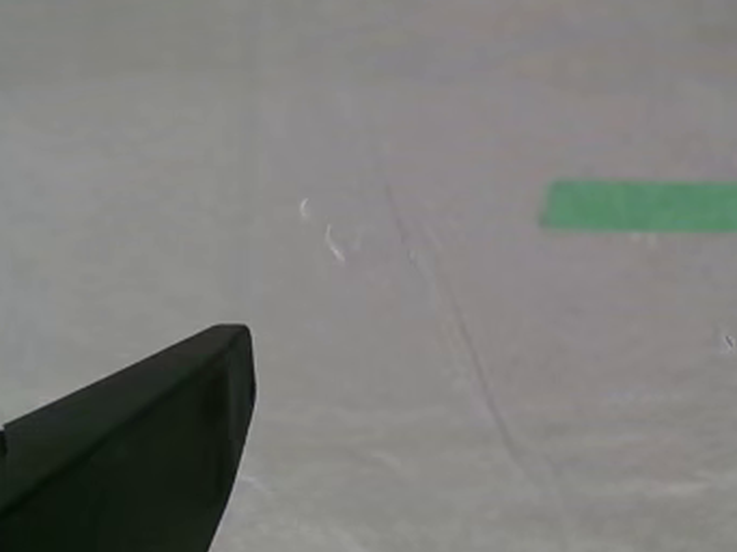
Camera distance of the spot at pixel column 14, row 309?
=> 12.8 in.
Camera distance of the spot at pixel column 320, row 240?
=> 12.4 in.
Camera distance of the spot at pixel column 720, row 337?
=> 11.6 in.
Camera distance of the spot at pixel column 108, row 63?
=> 13.0 in.
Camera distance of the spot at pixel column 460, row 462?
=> 11.9 in.
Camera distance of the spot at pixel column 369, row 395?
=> 12.1 in.
